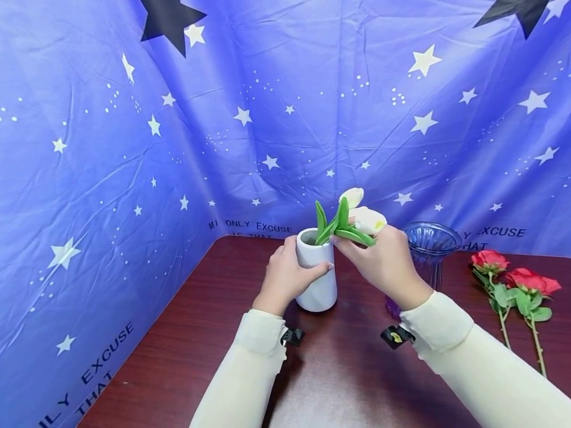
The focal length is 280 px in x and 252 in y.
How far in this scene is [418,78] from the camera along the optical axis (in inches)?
20.27

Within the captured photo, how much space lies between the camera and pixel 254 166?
0.723 m

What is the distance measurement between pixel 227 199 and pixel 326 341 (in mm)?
480

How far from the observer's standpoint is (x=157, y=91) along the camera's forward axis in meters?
0.597

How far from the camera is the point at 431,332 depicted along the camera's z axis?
32.2 centimetres

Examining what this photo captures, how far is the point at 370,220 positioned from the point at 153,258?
17.84 inches

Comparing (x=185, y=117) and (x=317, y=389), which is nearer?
(x=317, y=389)

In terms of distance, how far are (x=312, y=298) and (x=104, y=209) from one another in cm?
41.6

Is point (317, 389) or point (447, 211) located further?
point (447, 211)

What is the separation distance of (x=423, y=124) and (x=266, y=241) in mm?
552

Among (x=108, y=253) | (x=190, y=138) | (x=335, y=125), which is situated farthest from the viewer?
(x=190, y=138)

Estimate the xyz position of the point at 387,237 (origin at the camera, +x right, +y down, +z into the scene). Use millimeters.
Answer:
(138, 35, 374)

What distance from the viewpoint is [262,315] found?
43.2cm

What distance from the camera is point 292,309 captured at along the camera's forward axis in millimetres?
639

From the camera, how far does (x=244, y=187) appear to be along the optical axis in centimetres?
76.0

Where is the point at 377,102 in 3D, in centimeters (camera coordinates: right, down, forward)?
(18.3, -24.7, 55.0)

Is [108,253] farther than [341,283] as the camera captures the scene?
No

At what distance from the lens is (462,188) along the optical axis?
2.224ft

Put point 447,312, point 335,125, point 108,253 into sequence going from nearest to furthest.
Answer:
point 447,312 < point 108,253 < point 335,125

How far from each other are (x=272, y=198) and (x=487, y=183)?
1.707ft

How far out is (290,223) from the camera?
2.660 ft

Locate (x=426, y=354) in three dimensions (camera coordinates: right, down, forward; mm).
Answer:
(173, 193, 341)

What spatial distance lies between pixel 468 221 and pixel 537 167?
0.627 ft
